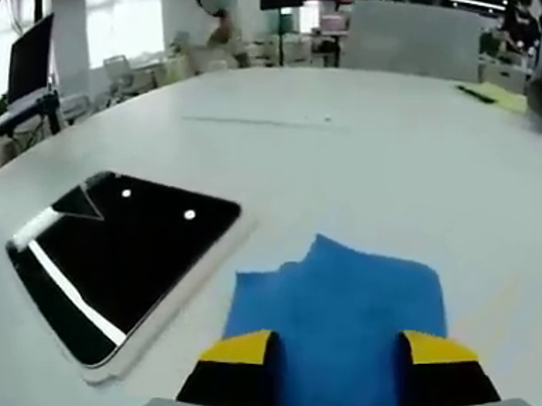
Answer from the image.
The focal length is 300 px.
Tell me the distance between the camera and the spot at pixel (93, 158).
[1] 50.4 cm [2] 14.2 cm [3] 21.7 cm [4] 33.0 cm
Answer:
[1]
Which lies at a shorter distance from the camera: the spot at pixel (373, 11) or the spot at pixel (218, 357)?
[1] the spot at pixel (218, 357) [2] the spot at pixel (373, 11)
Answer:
[1]
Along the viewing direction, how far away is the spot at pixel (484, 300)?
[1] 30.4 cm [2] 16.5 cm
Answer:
[2]
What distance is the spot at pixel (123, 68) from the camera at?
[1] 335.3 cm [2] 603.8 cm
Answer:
[1]
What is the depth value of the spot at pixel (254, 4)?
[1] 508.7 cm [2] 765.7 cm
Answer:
[1]
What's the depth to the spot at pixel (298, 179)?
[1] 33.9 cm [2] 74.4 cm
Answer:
[1]
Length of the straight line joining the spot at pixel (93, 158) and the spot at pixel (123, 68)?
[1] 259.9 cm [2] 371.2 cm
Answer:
[2]
